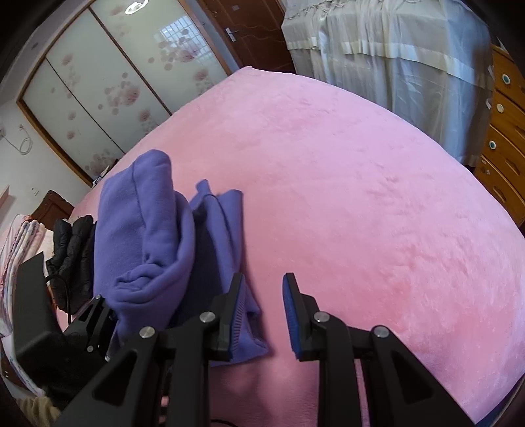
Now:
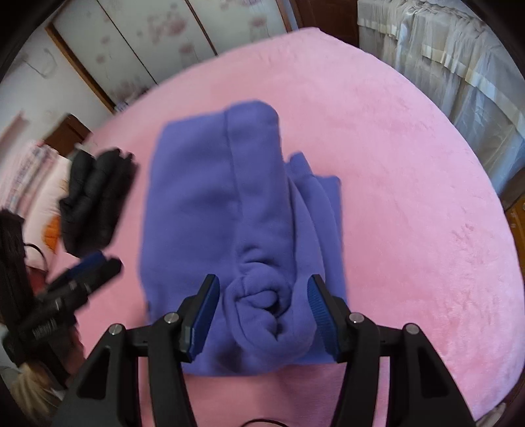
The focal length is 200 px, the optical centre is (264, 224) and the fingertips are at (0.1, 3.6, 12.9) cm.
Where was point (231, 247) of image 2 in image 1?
[142, 260]
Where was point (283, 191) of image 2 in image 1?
[166, 210]
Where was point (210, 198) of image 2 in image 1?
[128, 228]
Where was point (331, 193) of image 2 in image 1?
[228, 203]
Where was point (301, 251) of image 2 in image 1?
[178, 250]
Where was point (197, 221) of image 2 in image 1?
[122, 248]
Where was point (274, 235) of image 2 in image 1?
[159, 243]
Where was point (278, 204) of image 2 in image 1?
[160, 220]
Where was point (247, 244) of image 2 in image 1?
[145, 254]
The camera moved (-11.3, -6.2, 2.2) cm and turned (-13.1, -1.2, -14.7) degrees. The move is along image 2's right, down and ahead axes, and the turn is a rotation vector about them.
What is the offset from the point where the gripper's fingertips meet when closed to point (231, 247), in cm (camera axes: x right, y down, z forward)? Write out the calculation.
In image 1: (142, 260)
Lens distortion: too large to triangulate
Depth by eye ≈ 17.0 cm
Right of the camera = (x - centre x) × depth / focal length = (231 - 264) × 17.0 / 200 = -2.8 cm
Down from the camera = (y - centre y) × depth / focal length = (247 - 224) × 17.0 / 200 = 2.0 cm
Offset = (right, down, depth) - fingertips = (-2.8, 2.0, 17.0) - (0.1, 3.6, 12.9) = (-2.9, -1.6, 4.1) cm
Between the fingers? no
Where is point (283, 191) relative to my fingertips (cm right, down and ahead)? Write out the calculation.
In image 1: (166, 210)
Lens distortion: too large to triangulate
Depth by eye ≈ 16.9 cm
Right of the camera = (x - centre x) × depth / focal length = (283 - 264) × 16.9 / 200 = 1.6 cm
Down from the camera = (y - centre y) × depth / focal length = (191 - 224) × 16.9 / 200 = -2.8 cm
Offset = (right, down, depth) - fingertips = (1.6, -2.8, 16.9) - (0.1, 3.6, 12.9) = (1.5, -6.4, 4.0) cm
Between the fingers? no
